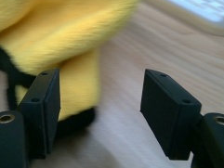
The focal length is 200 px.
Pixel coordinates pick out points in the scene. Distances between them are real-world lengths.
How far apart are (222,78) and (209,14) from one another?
73 millimetres

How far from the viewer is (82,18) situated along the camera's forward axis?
0.126m

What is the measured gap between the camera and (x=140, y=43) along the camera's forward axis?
7.72 inches

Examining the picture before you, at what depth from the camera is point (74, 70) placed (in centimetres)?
14.0

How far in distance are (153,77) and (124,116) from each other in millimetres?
62

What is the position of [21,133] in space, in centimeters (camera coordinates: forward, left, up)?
(5.8, 2.7, -1.5)

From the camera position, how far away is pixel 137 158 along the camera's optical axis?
134mm

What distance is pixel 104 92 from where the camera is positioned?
158 mm

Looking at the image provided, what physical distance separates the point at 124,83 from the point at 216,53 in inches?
3.95

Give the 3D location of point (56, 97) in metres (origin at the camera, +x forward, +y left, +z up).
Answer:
(0.088, 0.025, -0.006)

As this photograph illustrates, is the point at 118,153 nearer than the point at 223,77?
Yes

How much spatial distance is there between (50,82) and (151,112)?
47mm

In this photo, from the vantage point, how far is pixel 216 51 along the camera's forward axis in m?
0.207

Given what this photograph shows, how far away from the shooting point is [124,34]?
0.661ft

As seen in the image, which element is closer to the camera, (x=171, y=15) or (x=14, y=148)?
(x=14, y=148)

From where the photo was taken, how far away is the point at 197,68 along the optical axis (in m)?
0.190

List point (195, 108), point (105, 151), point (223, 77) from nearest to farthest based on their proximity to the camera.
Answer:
point (195, 108), point (105, 151), point (223, 77)
